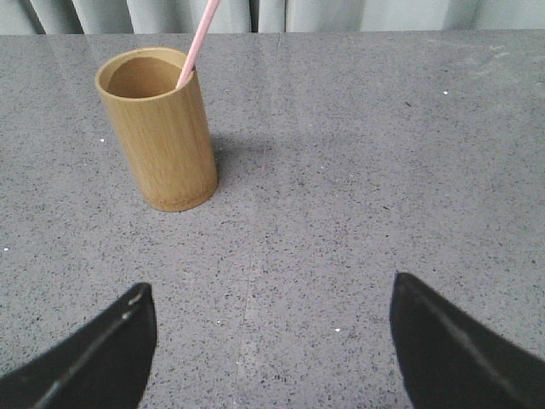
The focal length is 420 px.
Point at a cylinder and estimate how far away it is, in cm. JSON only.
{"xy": [162, 129], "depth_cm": 33.0}
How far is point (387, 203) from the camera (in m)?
0.40
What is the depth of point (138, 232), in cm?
39.0
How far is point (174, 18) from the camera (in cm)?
68.1
